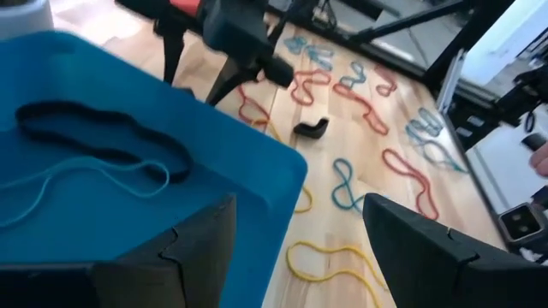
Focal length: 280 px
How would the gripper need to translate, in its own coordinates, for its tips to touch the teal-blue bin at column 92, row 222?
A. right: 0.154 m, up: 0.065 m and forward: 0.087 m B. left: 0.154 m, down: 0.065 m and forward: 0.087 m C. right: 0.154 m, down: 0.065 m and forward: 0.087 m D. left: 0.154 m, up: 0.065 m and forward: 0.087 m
B. left: 0.154 m, down: 0.065 m and forward: 0.087 m
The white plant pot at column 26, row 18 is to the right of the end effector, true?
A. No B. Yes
A. No
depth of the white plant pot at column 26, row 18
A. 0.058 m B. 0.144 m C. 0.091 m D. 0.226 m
D. 0.226 m
